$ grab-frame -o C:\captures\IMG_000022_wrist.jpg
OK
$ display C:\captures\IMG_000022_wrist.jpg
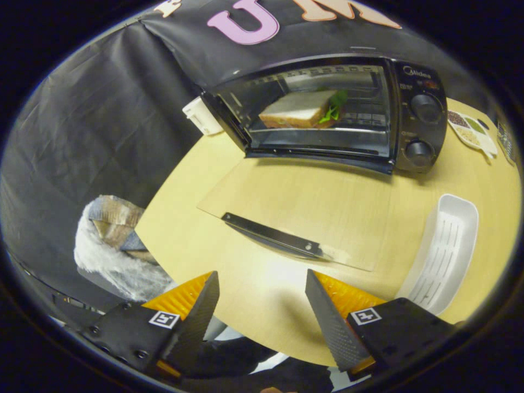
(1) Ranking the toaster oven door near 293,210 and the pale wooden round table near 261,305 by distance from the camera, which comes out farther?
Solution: toaster oven door
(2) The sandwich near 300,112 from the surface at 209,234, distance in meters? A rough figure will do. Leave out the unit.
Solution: 0.28
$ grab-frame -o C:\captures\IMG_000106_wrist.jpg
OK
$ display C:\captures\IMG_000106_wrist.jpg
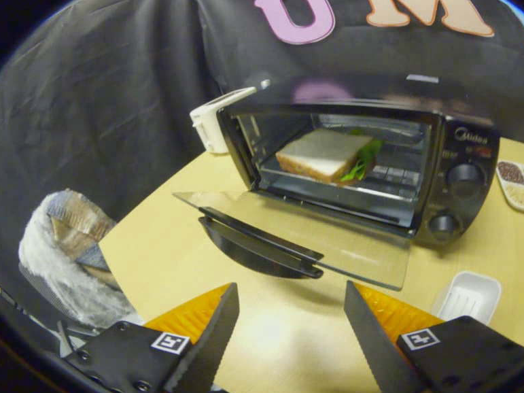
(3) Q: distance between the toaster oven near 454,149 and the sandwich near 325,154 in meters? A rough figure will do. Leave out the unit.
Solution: 0.16
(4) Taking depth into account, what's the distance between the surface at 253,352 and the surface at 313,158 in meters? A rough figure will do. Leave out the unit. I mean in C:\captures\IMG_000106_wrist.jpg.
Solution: 0.28
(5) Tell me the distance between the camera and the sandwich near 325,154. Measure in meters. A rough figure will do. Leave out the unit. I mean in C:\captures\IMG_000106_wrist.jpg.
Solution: 0.27
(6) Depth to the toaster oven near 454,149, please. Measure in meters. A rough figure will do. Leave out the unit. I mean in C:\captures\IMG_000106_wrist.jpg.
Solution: 0.13
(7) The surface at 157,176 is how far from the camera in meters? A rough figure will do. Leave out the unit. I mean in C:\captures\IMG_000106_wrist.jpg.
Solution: 0.94
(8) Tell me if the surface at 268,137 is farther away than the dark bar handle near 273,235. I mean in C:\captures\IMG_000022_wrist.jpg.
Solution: yes
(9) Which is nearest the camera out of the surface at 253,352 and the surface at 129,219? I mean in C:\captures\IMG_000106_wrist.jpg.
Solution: surface at 253,352
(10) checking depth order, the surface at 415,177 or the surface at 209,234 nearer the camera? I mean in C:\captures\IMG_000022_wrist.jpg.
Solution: surface at 415,177
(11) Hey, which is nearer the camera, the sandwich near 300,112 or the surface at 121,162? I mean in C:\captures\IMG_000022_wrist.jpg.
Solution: sandwich near 300,112
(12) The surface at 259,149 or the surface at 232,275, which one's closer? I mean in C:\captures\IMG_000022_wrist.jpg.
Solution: surface at 232,275
